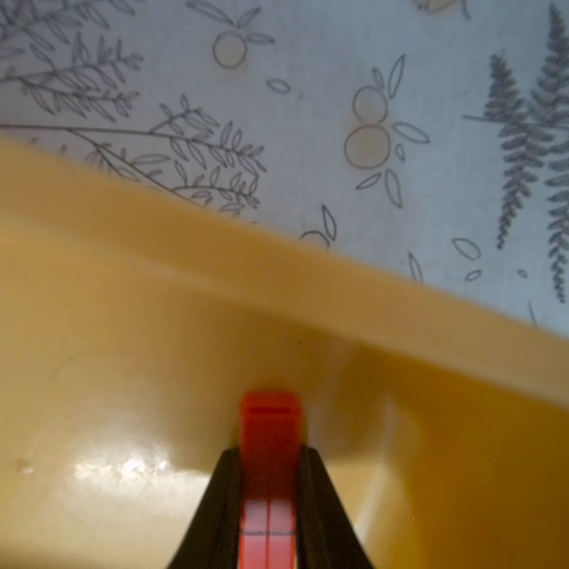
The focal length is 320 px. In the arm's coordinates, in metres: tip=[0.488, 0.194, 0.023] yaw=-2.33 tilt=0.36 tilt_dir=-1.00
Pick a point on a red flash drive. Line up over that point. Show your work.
Red flash drive: pixel (271, 409)
Spot straight below the gripper: (270, 466)
Gap right in the image ≈ -0.001 m
Gap up in the image ≈ 0.020 m
Image right, in the arm's axes = (cos(yaw), sin(yaw)) = (cos(-2.33), sin(-2.33)) = (-0.688, -0.725)
Image up, in the arm's axes = (-sin(yaw), cos(yaw)) = (0.725, -0.688)
Move = gap right × image right + gap up × image up = -0.001 × (-0.688, -0.725) + 0.020 × (0.725, -0.688) = (0.015, -0.013) m
New position = tip + move = (0.488, 0.194) + (0.015, -0.013) = (0.503, 0.181) m
Distance to move = √(0.015² + (-0.013)²) = 0.01985 m
Already lined up (within 0.02 m)? 0.01985 < 0.02, so yes
